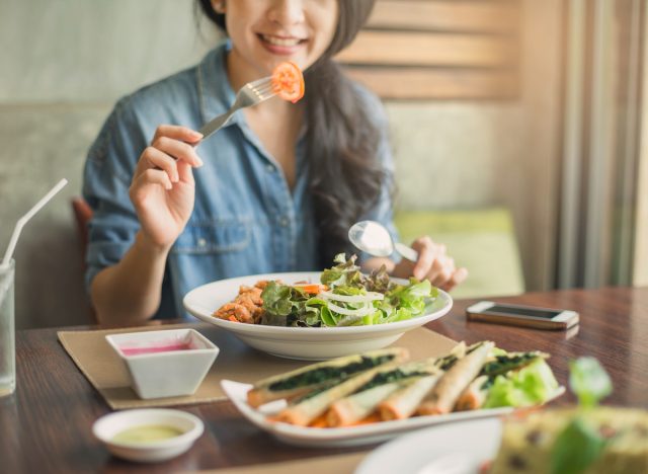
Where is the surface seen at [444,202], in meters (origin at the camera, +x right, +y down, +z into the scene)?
(0.51, -0.15, 3.38)

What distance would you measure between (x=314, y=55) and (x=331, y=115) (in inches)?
9.2

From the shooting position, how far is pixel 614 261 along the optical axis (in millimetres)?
3211

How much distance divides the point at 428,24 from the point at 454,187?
0.70 meters

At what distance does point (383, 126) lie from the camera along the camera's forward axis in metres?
2.28

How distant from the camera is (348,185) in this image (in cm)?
207

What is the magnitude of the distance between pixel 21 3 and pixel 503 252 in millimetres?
1992

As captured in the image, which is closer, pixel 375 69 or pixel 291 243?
pixel 291 243

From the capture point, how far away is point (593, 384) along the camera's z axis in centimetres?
58

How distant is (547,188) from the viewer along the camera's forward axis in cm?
354

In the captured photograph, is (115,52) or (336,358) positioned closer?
(336,358)

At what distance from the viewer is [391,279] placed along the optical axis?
4.69 feet

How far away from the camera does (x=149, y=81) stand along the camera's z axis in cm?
288

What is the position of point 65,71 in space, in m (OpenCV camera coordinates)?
(-0.89, -0.57, 2.76)

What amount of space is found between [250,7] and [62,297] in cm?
137

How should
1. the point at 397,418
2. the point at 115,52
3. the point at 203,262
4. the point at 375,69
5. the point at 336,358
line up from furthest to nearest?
the point at 375,69, the point at 115,52, the point at 203,262, the point at 336,358, the point at 397,418

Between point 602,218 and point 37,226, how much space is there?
219 centimetres

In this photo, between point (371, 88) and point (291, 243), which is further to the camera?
point (371, 88)

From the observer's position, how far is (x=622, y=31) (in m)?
3.11

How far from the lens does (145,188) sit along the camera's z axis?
143 centimetres

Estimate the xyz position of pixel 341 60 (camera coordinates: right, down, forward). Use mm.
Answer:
(71, -704, 3188)

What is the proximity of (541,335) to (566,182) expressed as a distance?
2274 mm

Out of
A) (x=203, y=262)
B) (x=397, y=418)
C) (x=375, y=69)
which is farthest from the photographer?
(x=375, y=69)
